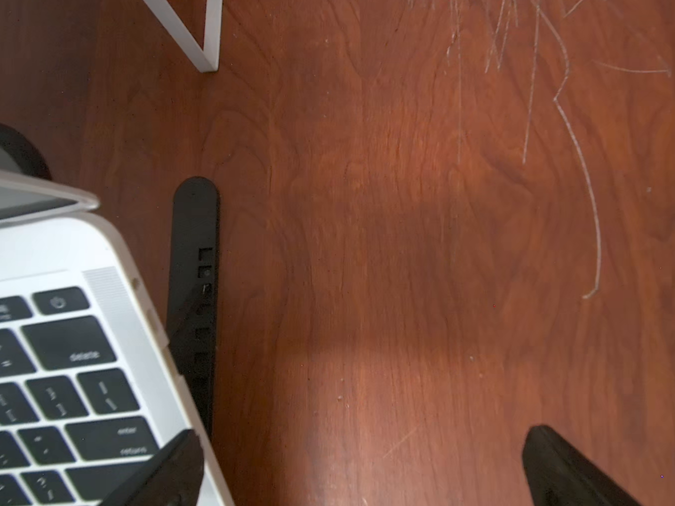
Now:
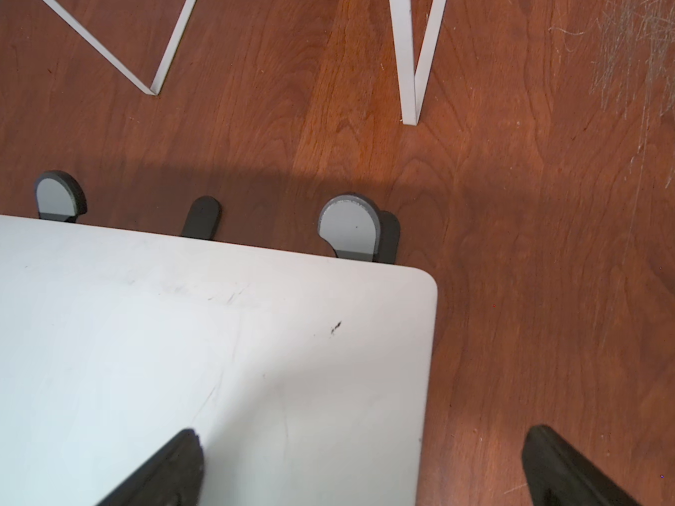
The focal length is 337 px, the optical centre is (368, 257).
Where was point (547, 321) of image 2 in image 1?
[394, 250]
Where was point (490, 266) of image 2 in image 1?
[324, 207]
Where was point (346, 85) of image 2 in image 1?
[131, 44]
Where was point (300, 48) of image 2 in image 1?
[70, 15]
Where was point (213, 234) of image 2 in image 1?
out of view
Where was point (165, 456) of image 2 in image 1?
on the gripper
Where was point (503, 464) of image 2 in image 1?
[375, 426]
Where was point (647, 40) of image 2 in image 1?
out of view
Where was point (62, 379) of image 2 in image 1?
out of view
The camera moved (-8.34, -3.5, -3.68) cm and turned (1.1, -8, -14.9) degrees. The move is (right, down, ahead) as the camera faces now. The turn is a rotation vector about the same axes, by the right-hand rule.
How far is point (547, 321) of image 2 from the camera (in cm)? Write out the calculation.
Match in image 1: (394, 250)
Lens distortion: small
Corrected for the turn = (394, 250) rotated by (-1.1, 8, 14.9) degrees = (442, 270)
Disparity in x = 442 − 547 = -105 px
Pixels from centre = 442 − 368 = 74 px
Depth = (focal length × move right − pixels from centre × move ahead) / disparity = (337 × (-8.34) − 74 × (-3.68)) / (-105) = (-2810.58 − (-272.32)) / (-105) = -2538.26 / (-105) = 24.2 cm
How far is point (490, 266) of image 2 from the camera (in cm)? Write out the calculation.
Match in image 1: (324, 207)
Lens distortion: small
Corrected for the turn = (324, 207) rotated by (-1.1, 8, 14.9) degrees = (384, 210)
Disparity in x = 384 − 490 = -106 px
Pixels from centre = 384 − 368 = 16 px
Depth = (focal length × move right − pixels from centre × move ahead) / disparity = (337 × (-8.34) − 16 × (-3.68)) / (-106) = (-2810.58 − (-58.88)) / (-106) = -2751.7 / (-106) = 26.0 cm
